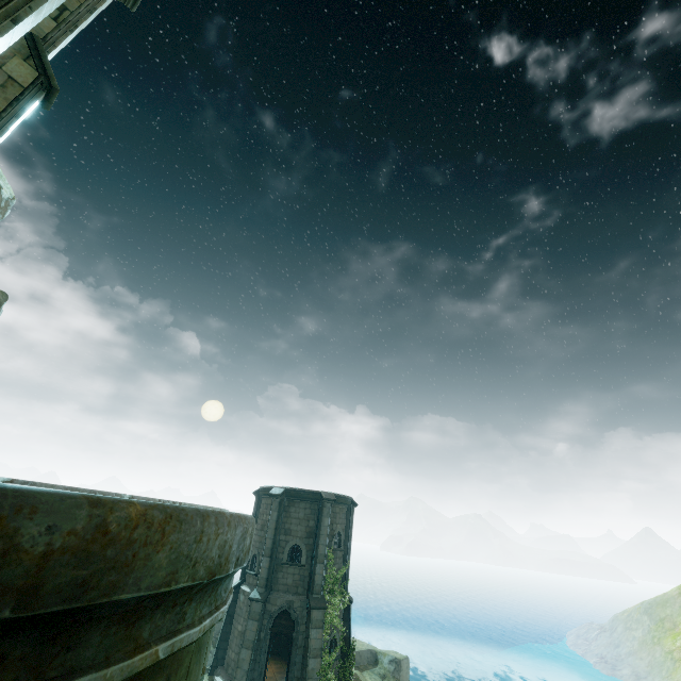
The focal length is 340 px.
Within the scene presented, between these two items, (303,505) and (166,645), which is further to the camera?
(303,505)

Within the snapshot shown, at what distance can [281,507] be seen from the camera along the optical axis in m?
21.8

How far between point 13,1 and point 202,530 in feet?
25.0

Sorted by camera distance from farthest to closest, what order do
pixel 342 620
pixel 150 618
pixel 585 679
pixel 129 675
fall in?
pixel 585 679
pixel 342 620
pixel 150 618
pixel 129 675

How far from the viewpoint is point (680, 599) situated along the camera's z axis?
46625 millimetres

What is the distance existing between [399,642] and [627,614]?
41.6m

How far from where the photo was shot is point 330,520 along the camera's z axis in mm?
22203

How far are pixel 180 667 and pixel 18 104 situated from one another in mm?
12163

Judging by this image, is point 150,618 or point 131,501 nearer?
point 131,501

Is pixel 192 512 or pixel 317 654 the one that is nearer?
pixel 192 512

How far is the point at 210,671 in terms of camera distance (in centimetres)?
1961

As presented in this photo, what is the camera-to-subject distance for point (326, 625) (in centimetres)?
1944

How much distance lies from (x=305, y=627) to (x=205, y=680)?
6578mm

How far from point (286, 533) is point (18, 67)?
23.2 metres

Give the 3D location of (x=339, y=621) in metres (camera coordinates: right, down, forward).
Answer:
(-0.03, 16.67, 20.17)

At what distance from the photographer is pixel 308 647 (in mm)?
18141

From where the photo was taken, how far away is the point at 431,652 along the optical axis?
2603 inches

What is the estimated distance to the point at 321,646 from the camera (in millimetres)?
18484

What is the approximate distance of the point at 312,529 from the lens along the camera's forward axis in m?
21.5

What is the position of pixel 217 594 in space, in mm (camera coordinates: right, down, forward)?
(-670, 1384, 1857)

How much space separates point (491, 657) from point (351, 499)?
5564cm

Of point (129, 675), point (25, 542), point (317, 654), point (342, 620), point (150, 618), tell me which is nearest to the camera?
point (25, 542)

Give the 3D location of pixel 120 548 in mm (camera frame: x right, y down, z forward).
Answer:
(-692, 655, 1072)
